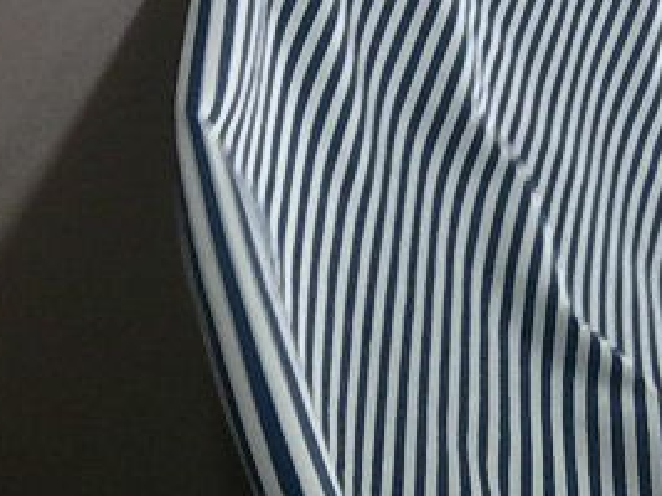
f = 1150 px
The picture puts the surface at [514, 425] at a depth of 30.4 centimetres.
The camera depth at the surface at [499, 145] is 32.6 centimetres.
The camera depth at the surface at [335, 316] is 28.9 centimetres.
